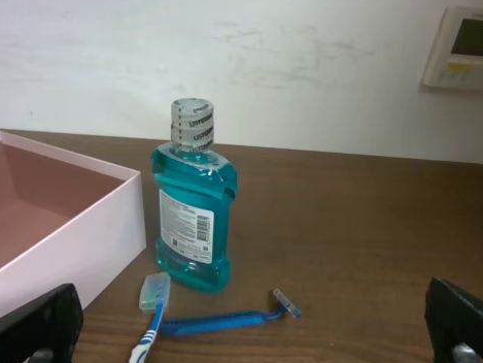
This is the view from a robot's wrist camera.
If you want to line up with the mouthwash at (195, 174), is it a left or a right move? It's left for the mouthwash at (195, 174).
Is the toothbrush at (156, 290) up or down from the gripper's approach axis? Shift down.
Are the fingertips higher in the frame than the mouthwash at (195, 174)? No.
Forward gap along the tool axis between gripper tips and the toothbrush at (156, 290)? Something like 16.0 cm.
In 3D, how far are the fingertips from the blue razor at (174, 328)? About 20.2 cm.
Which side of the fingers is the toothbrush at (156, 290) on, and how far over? From here, 7.8 cm to the left.
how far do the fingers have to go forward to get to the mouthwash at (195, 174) I'd say 16.0 cm.
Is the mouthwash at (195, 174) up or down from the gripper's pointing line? Go down.
